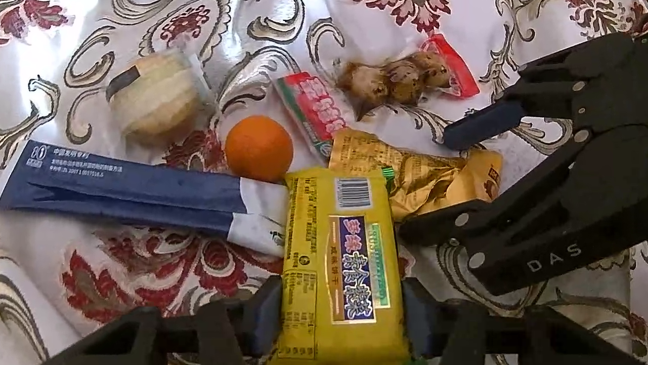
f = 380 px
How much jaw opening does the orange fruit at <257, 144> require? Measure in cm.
3.5 cm.
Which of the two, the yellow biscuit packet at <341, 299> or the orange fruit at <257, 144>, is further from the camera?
The orange fruit.
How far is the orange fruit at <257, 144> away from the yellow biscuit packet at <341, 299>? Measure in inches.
3.3 in.
